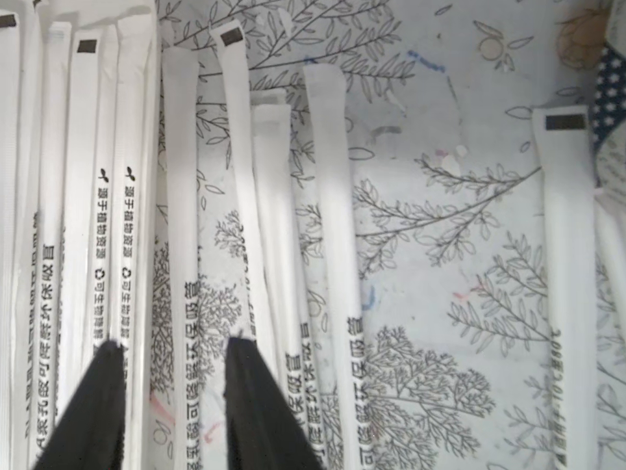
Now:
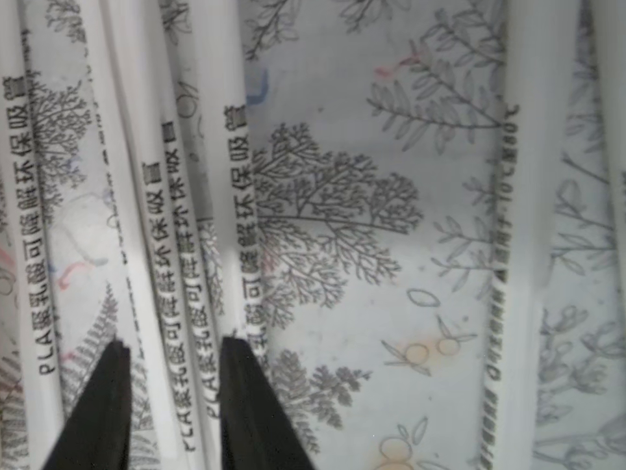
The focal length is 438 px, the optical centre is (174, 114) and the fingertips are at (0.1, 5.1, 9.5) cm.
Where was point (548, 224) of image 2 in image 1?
[594, 419]
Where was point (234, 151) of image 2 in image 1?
[354, 349]
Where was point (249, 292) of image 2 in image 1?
[364, 460]
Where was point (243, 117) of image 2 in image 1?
[360, 325]
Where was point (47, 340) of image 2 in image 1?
out of view
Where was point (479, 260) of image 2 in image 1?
[542, 443]
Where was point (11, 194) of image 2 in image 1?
[181, 367]
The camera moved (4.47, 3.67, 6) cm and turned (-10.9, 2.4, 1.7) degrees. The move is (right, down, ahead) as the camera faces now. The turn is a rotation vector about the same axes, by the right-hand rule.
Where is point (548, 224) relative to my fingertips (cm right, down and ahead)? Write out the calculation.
Match in image 1: (594, 419)
Lens distortion: small, but non-square pixels can throw off triangulation
Depth by eye ≈ 11.3 cm
Right of the camera = (x - centre x) * depth / focal length = (548 - 174) * 11.3 / 438 = 9.6 cm
Down from the camera = (y - centre y) * depth / focal length = (224 - 114) * 11.3 / 438 = 2.8 cm
Offset = (right, down, depth) - fingertips = (9.6, 2.8, 11.3) - (0.1, 5.1, 9.5) = (9.5, -2.3, 1.8) cm
Between the fingers? no
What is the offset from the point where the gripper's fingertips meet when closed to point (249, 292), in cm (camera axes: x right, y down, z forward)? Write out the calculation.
Match in image 1: (364, 460)
Lens distortion: small
Without the rotation = (364, 460) rotated by (10.9, -2.4, -1.7) degrees = (330, 332)
Parallax in x = 330 - 249 = 81 px
Pixels from centre = 330 - 174 = 156 px
Depth = (focal length * move right - pixels from centre * move ahead) / parallax = (438 * 4.47 - 156 * 6) / 81 = (1957.86 - 936) / 81 = 1021.86 / 81 = 12.6 cm
Right of the camera ≈ 2.1 cm
Down from the camera ≈ 4.8 cm
Offset = (right, down, depth) - fingertips = (2.1, 4.8, 12.6) - (0.1, 5.1, 9.5) = (2.0, -0.3, 3.1) cm
Between the fingers? no
